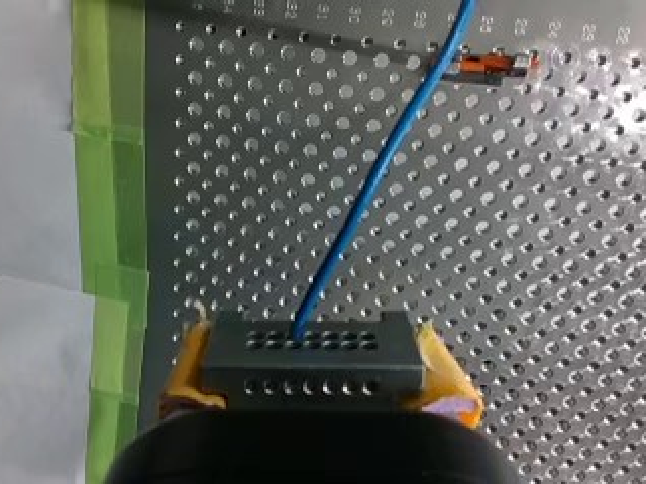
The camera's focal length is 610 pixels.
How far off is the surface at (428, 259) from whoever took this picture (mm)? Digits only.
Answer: 421
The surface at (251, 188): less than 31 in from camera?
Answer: yep
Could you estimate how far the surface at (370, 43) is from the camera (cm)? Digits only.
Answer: 38.8
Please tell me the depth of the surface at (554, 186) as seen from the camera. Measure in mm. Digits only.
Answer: 400
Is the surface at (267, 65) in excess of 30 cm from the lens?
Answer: yep
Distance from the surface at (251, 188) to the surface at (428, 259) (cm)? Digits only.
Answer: 13.2
